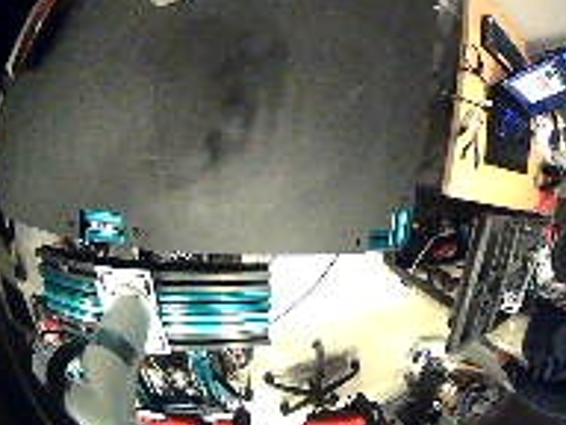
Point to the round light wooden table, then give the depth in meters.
I can't see the round light wooden table here.
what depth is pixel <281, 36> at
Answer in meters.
0.305 m
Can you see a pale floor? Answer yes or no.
yes
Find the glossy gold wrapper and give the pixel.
I can't see the glossy gold wrapper here.
